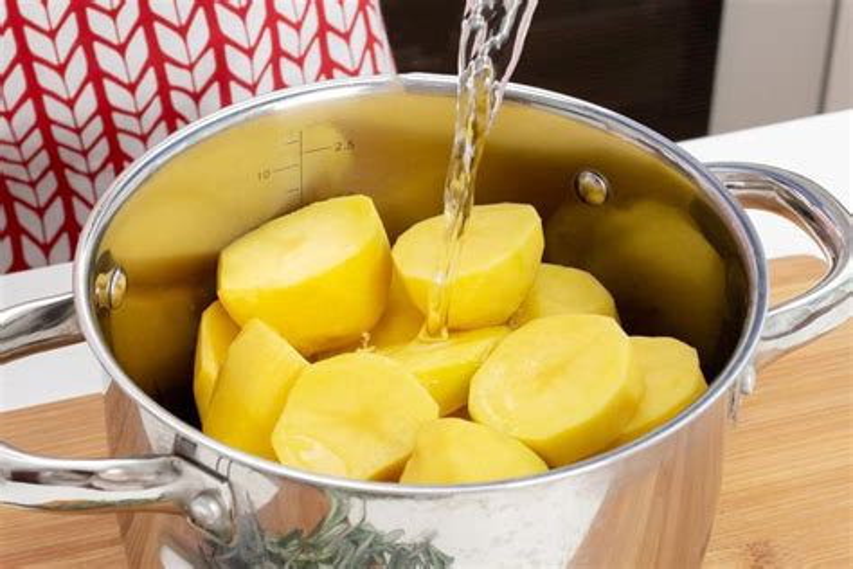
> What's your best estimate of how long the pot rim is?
About 24.1 centimetres
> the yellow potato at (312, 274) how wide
About 6.3 centimetres
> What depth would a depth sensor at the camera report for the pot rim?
About 79.9 centimetres
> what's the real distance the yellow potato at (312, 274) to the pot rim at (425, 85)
About 8.4 centimetres
